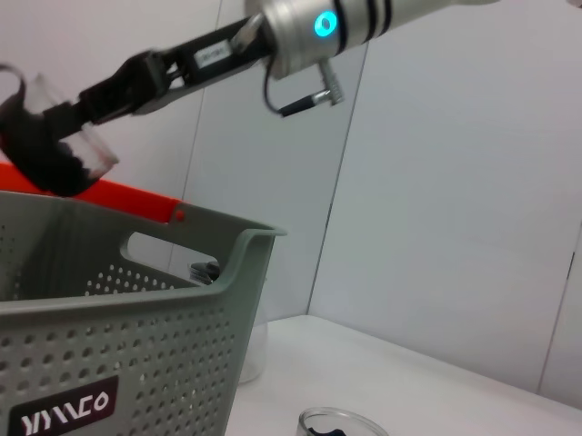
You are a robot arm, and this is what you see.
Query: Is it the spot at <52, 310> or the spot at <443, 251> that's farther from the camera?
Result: spot at <443, 251>
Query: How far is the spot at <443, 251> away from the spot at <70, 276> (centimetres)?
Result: 61.8
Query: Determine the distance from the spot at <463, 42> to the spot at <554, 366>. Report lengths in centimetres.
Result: 53.9
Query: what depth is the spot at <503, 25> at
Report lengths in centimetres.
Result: 90.9
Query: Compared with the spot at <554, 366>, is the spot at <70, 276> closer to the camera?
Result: yep
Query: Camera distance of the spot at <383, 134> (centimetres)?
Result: 98.8
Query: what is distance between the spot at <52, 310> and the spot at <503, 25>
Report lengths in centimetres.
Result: 88.7
